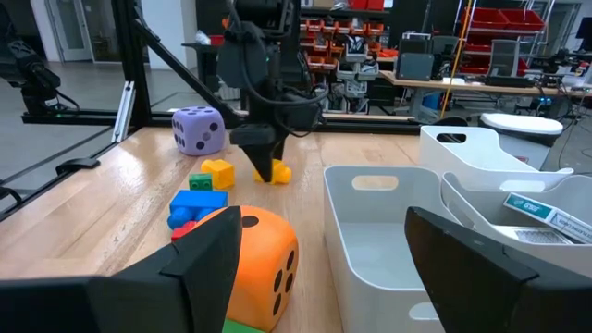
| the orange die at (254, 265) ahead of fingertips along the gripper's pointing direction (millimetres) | 79 |
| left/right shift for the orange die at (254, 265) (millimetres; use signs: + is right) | -41 |
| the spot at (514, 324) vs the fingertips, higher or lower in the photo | lower |
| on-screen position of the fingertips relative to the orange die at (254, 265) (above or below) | above |
